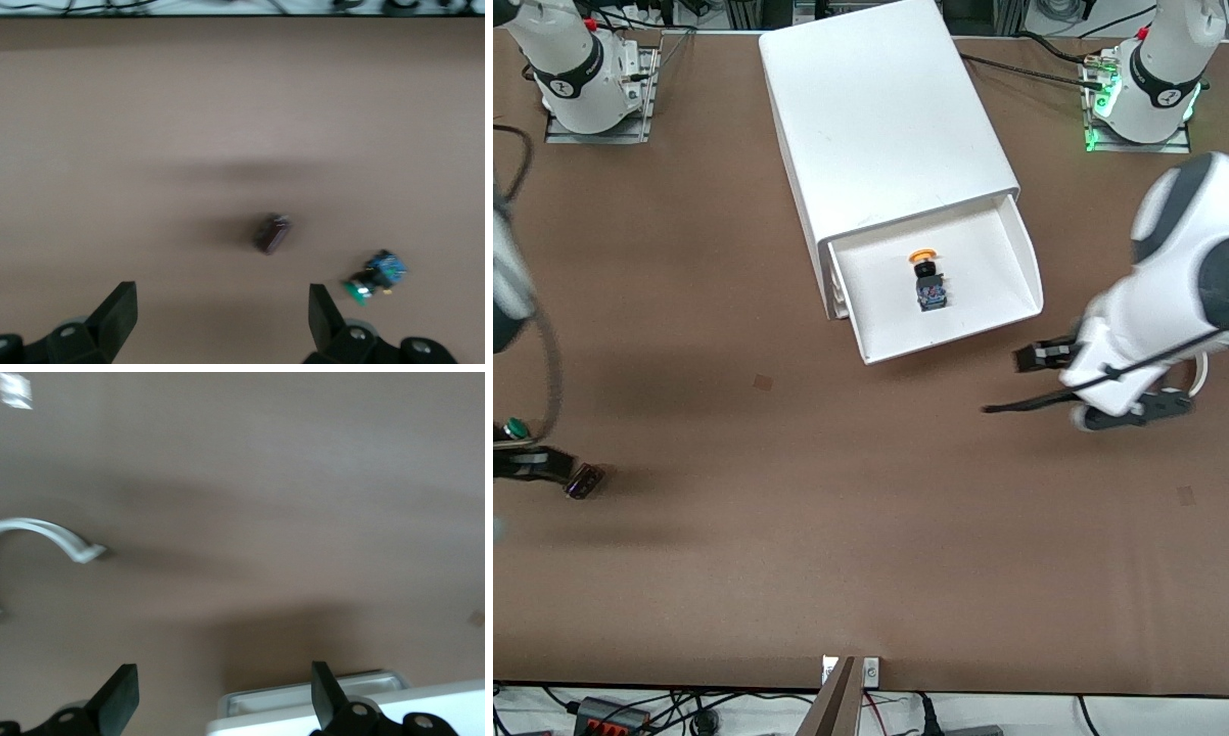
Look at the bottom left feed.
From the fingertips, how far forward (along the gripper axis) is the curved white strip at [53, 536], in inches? approximately 7.6 in
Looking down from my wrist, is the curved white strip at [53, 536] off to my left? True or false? true
